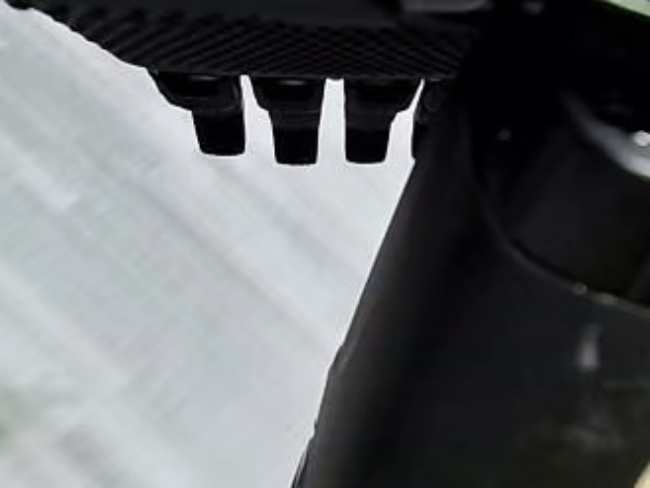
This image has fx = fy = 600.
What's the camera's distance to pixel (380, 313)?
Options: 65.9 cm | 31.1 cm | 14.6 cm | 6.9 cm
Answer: 6.9 cm
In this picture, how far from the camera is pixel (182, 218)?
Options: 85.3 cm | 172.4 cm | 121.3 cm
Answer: 85.3 cm
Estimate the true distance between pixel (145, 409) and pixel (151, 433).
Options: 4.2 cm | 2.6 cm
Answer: 2.6 cm
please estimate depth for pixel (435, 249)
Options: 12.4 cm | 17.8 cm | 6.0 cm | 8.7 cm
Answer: 6.0 cm
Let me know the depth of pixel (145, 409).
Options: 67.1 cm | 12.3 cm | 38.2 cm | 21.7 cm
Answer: 67.1 cm
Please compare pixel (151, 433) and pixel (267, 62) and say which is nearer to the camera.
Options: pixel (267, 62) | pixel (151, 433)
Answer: pixel (267, 62)
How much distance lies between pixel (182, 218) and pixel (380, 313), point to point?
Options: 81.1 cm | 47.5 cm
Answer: 81.1 cm
